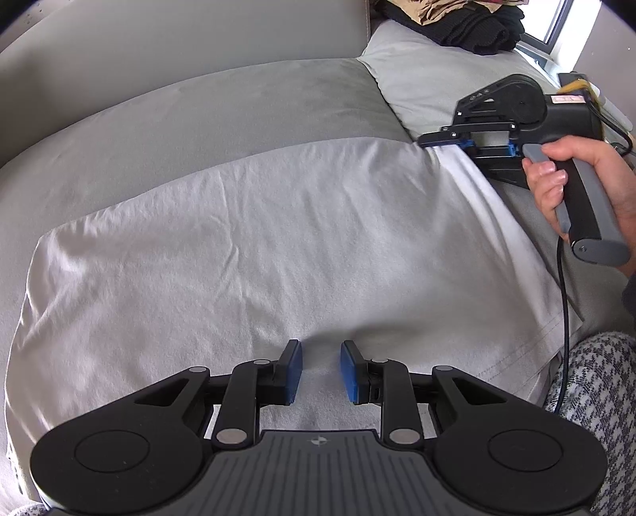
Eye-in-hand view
Prompt: Depth of the cushion at (429, 75) from the viewer? Write 'can't see it' for anything that's not in the picture.
Response: approximately 31.3 centimetres

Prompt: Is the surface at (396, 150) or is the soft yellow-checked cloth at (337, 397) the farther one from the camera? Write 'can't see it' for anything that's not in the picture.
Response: can't see it

Prompt: Locate the whole white garment with one point. Write 'can't see it' for anything that's not in the picture.
Response: (258, 246)

